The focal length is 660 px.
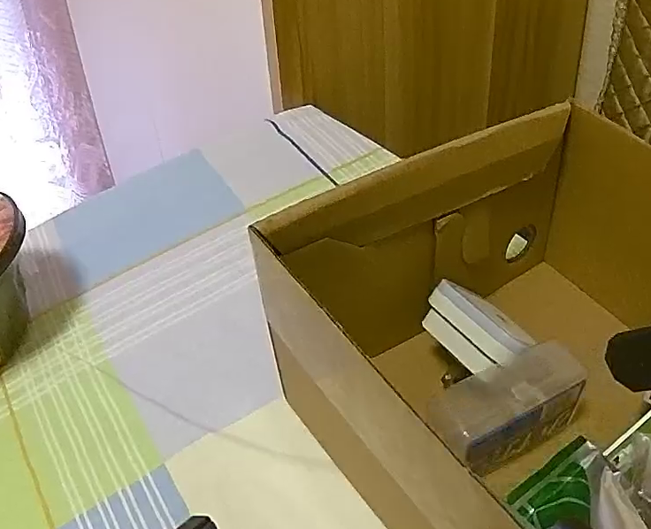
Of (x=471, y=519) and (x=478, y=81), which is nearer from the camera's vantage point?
(x=471, y=519)

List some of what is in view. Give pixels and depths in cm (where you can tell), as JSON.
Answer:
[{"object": "open cardboard box", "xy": [402, 406], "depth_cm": 21.2}, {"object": "clear plastic box", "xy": [513, 393]}]

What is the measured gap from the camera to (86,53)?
1189mm

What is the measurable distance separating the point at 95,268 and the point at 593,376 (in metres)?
0.359

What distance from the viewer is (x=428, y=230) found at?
1.154 ft

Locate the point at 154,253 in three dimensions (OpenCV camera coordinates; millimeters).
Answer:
(-129, -11, 489)

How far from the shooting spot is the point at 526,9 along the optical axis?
76.5 cm

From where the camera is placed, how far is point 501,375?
0.997 feet

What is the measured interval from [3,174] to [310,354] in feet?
4.140

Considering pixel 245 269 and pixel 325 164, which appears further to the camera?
pixel 325 164

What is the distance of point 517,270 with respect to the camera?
42.9cm

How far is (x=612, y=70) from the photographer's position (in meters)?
0.763

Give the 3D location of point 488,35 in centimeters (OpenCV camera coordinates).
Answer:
(19.0, -28.3, 75.4)

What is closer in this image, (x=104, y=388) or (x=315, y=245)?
(x=315, y=245)

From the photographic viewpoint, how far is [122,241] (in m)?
0.503

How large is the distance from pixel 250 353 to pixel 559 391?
19.2 centimetres

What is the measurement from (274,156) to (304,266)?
28.0cm

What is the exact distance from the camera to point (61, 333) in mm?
433
